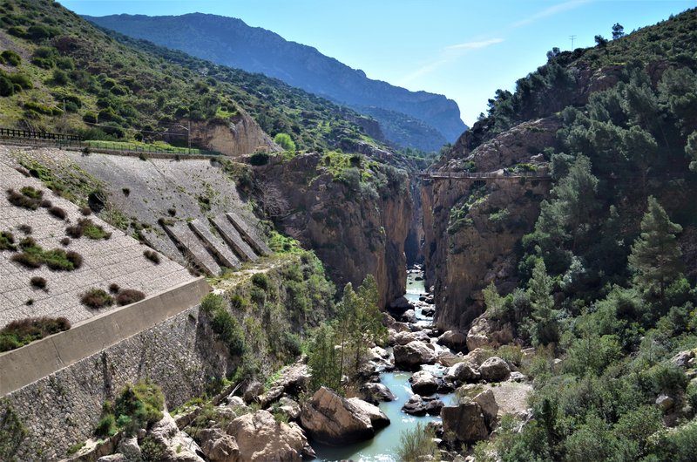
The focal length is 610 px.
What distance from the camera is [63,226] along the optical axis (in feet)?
136

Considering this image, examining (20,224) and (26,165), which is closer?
(20,224)

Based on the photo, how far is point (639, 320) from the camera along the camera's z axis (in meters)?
49.5

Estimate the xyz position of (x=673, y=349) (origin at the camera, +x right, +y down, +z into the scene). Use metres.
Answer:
(21.50, 7.88, 40.25)

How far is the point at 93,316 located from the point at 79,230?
31.1ft

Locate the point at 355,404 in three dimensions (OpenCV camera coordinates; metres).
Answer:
(0.54, 12.70, 44.38)

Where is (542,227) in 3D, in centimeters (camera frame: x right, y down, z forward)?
(2342, -47, 7338)

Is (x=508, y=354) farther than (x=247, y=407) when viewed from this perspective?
Yes

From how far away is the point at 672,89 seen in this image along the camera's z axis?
226ft

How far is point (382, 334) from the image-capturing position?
216 ft

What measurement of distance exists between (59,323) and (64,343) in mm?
1179

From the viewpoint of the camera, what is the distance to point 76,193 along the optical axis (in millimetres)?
48094

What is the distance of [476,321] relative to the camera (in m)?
73.7

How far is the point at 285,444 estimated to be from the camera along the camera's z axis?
37.5 m

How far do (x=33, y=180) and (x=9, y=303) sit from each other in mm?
15981

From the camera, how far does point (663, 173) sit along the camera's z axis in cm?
6781

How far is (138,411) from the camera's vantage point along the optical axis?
33344 millimetres

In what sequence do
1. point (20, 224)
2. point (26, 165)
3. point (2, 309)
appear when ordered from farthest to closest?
point (26, 165)
point (20, 224)
point (2, 309)

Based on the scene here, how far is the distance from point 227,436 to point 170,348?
24.0 ft

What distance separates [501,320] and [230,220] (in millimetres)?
32397

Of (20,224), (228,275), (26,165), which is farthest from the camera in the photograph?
(228,275)

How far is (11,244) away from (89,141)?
1046 inches

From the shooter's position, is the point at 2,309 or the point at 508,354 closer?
the point at 2,309
